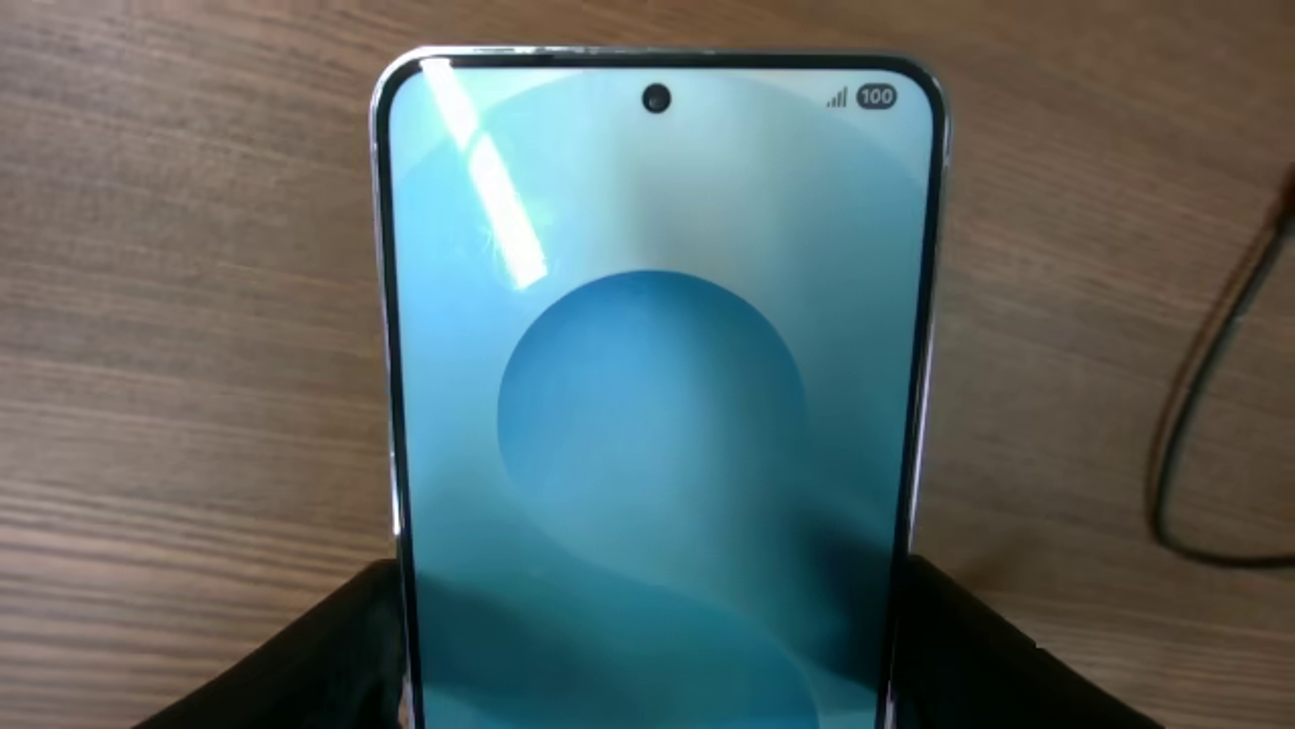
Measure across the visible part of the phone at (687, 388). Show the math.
True size ≈ 6.9 cm
Endpoints: (389, 388), (923, 388)
Size in the image = 923 - 389 = 534 px
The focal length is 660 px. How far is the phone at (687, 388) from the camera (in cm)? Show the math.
Depth = focal length × true size / size in the image = 660 × 6.9 / 534 = 8.5 cm
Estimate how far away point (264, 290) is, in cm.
17.6
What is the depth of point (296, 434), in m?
0.189
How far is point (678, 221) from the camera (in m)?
0.080
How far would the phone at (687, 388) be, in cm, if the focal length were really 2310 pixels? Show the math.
Depth = focal length × true size / size in the image = 2310 × 6.9 / 534 = 29.8 cm
